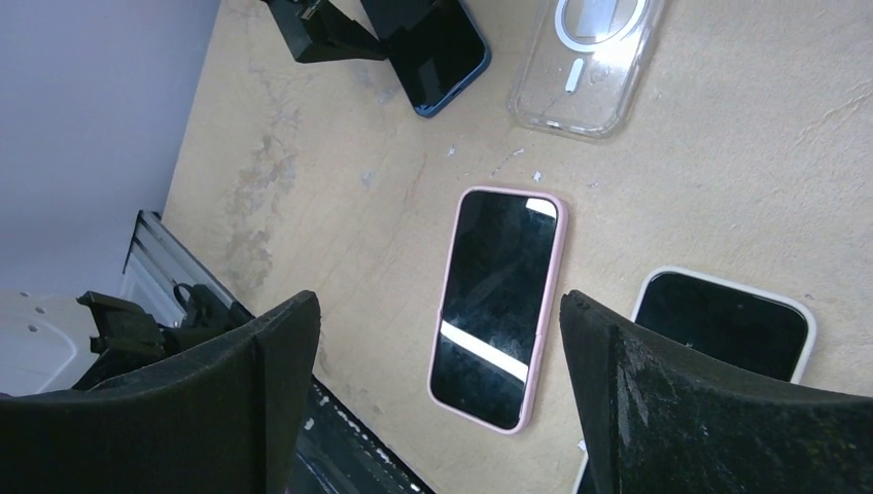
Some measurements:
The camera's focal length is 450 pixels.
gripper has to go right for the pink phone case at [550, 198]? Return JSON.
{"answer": true}

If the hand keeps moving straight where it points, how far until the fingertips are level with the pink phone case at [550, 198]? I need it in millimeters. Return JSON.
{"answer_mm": 112}

